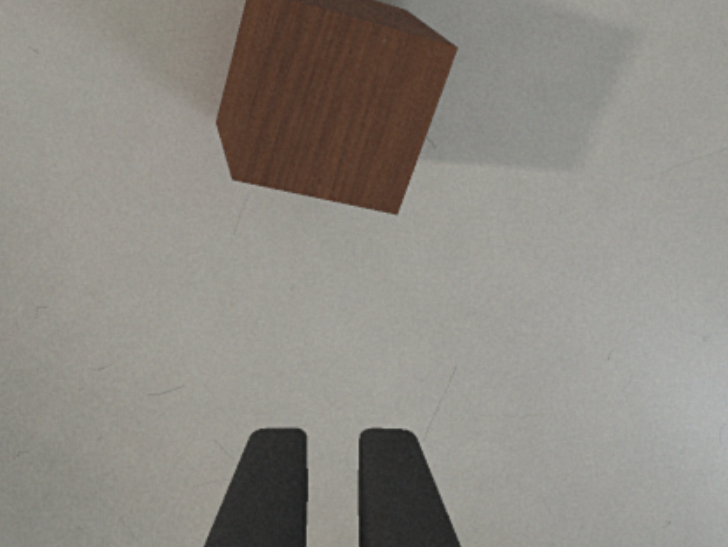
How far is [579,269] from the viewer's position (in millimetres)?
269

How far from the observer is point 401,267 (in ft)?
0.83

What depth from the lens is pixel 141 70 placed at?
8.20 inches

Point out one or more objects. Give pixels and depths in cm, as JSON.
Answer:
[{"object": "cube", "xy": [330, 93], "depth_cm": 18.1}]

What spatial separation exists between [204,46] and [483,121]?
0.08 metres

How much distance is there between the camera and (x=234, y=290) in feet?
0.80

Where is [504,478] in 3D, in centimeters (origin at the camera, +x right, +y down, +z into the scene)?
(5.1, 7.4, 30.6)

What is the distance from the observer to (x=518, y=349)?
10.96 inches

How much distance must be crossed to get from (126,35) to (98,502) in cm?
14.8

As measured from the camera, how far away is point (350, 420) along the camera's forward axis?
0.28 meters

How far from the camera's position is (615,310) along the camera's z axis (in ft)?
0.92

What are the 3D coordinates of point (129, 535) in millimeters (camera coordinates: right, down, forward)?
(-78, 88, 277)

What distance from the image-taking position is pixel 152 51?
20.7cm

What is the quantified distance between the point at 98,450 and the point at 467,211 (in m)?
0.13

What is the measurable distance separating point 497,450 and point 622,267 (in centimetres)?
7.8
